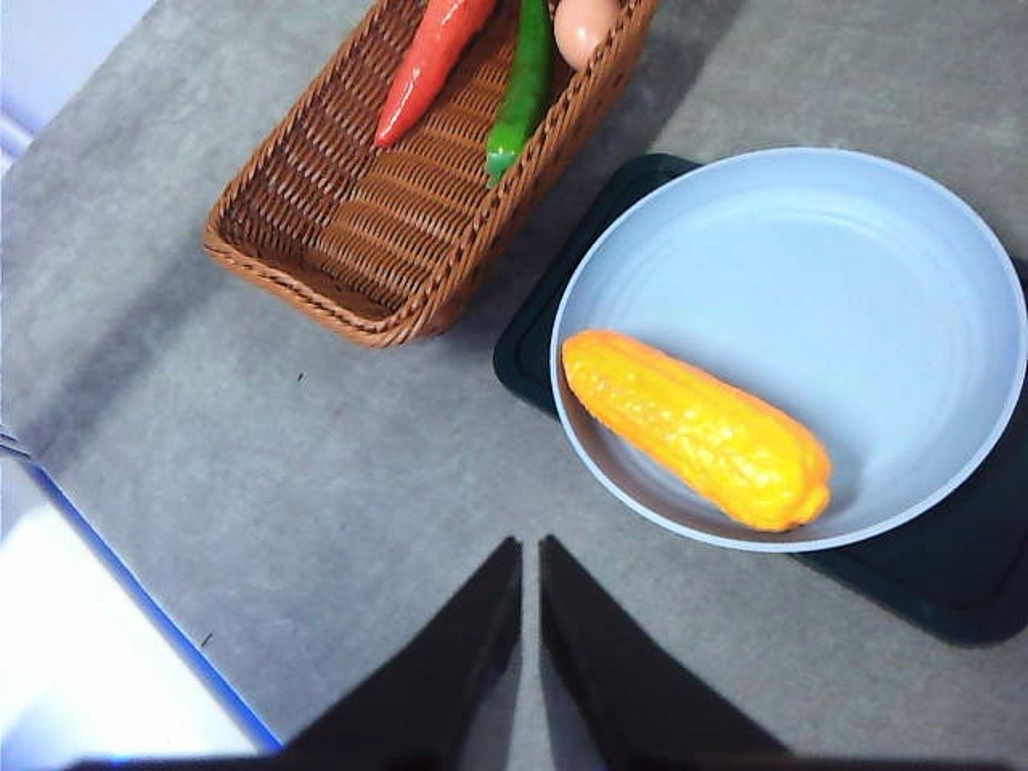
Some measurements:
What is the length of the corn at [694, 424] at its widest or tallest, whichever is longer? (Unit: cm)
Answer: 13.3
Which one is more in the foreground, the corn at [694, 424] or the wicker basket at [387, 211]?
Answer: corn
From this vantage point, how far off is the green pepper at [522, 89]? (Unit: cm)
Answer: 42.8
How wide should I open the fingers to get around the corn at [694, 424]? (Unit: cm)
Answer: 4.5
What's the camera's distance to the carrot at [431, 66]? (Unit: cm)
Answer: 47.4
